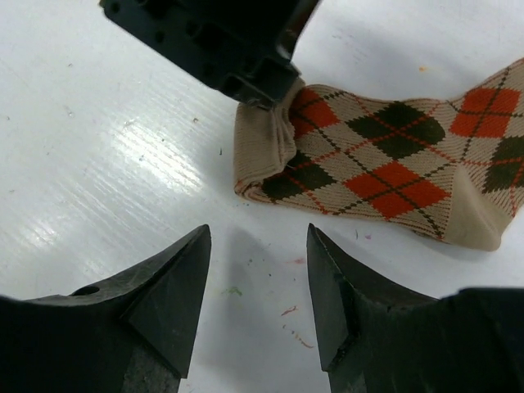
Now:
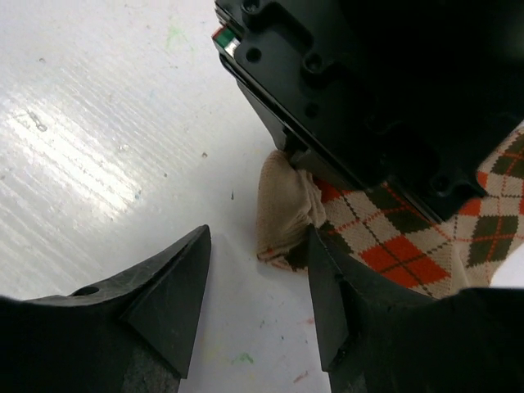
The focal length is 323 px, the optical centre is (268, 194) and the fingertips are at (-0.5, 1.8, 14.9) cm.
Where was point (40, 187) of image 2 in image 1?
[72, 158]
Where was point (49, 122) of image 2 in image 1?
[76, 109]
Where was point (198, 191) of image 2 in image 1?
[190, 152]
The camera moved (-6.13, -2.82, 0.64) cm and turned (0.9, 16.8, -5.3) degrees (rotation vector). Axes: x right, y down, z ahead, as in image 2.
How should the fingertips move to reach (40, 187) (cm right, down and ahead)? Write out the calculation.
Same point in image 1: (72, 158)
Lens distortion: small
Corrected for the turn = (72, 158) rotated by (-0.9, -16.8, 5.3) degrees = (-85, 126)
Disparity in x = -85 − 40 = -125 px
Pixels from centre = -85 − 268 = -353 px
Depth = (focal length × move right − pixels from centre × move ahead) / disparity = (323 × (-6.13) − (-353) × 0.64) / (-125) = (-1979.99 − (-225.92)) / (-125) = -1754.07 / (-125) = 14.0 cm
Right of the camera = (x − centre x) × depth / focal length = (40 − 268) × 14.0 / 323 = -9.9 cm
Down from the camera = (y − centre y) × depth / focal length = (187 − 194) × 14.0 / 323 = -0.3 cm
Offset = (right, down, depth) − fingertips = (-9.9, -0.3, 14.0) − (-0.5, 1.8, 14.9) = (-9.4, -2.1, -0.9) cm
If I closed now, would that point be between the fingertips? no
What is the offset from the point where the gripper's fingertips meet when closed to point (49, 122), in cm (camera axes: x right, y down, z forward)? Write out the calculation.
Same point in image 1: (76, 109)
Lens distortion: small
Corrected for the turn = (76, 109) rotated by (-0.9, -16.8, 5.3) degrees = (-71, 66)
Disparity in x = -71 − 49 = -120 px
Pixels from centre = -71 − 268 = -339 px
Depth = (focal length × move right − pixels from centre × move ahead) / disparity = (323 × (-6.13) − (-339) × 0.64) / (-120) = (-1979.99 − (-216.96)) / (-120) = -1763.03 / (-120) = 14.7 cm
Right of the camera = (x − centre x) × depth / focal length = (49 − 268) × 14.7 / 323 = -10.0 cm
Down from the camera = (y − centre y) × depth / focal length = (122 − 194) × 14.7 / 323 = -3.3 cm
Offset = (right, down, depth) − fingertips = (-10.0, -3.3, 14.7) − (-0.5, 1.8, 14.9) = (-9.5, -5.1, -0.2) cm
If I closed now, would that point be between the fingertips? no
